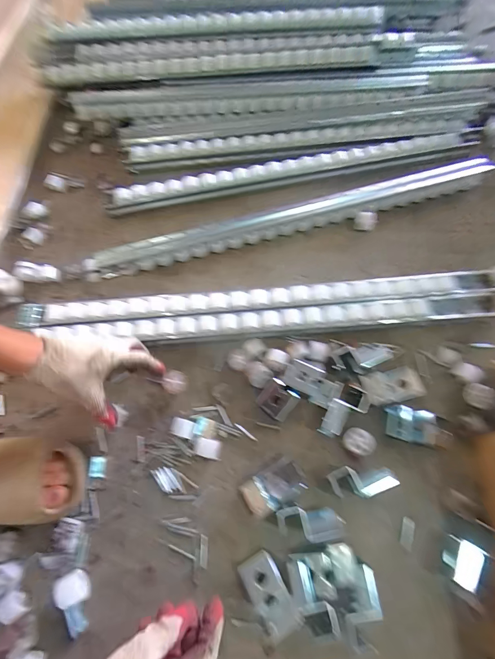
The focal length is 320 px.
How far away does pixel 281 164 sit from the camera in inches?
26.51

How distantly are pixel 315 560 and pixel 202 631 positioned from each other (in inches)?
6.24

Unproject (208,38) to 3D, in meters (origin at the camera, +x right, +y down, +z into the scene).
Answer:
(-0.101, -0.754, 0.822)

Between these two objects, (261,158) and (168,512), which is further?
(261,158)

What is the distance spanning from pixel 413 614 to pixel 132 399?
493 mm

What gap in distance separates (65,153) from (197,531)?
92.0cm

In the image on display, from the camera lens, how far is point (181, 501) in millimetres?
466

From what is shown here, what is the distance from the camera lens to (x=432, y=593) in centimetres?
41.0

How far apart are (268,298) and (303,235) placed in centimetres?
18.1

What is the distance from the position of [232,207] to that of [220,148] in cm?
14.8

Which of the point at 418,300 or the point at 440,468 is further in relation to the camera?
the point at 418,300

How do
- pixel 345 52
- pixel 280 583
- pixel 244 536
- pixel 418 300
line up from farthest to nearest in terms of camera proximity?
pixel 345 52
pixel 418 300
pixel 244 536
pixel 280 583

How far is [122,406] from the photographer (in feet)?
1.696

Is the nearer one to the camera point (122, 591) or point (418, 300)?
point (122, 591)

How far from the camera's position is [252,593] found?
1.310ft

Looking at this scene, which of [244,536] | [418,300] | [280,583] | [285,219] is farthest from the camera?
[285,219]

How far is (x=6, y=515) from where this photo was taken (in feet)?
1.402

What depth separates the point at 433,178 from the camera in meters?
0.649

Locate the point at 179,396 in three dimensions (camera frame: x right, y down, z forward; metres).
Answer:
(-0.114, 0.112, 0.529)

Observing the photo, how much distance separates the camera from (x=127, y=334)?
1.789ft

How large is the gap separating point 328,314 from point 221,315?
181mm

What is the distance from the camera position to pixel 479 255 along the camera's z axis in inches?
24.70

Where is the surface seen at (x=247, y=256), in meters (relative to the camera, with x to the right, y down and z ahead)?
(0.001, -0.147, 0.642)
